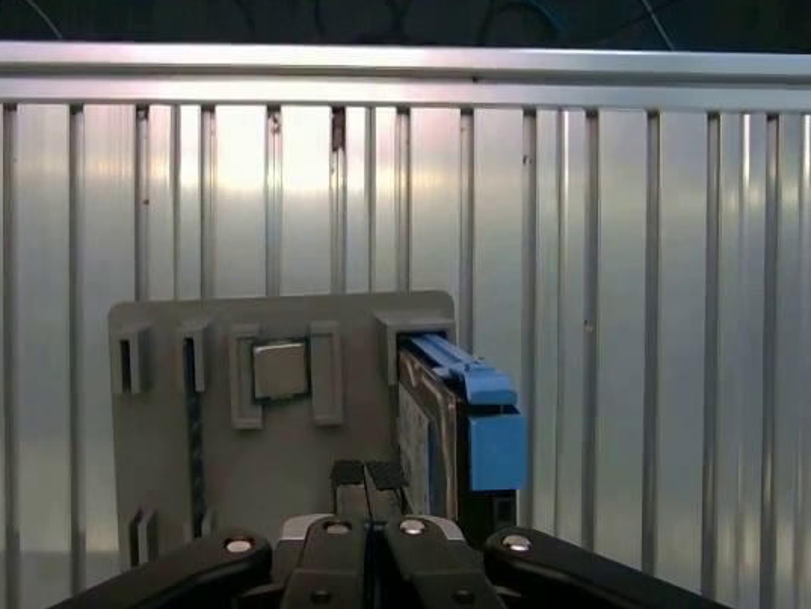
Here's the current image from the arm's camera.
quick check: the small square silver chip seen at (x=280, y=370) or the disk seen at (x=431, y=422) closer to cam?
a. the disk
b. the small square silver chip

a

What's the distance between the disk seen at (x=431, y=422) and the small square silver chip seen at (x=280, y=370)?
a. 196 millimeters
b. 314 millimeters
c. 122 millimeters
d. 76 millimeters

c

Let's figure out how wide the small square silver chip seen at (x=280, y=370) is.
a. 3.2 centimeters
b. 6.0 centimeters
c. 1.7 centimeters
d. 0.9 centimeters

a

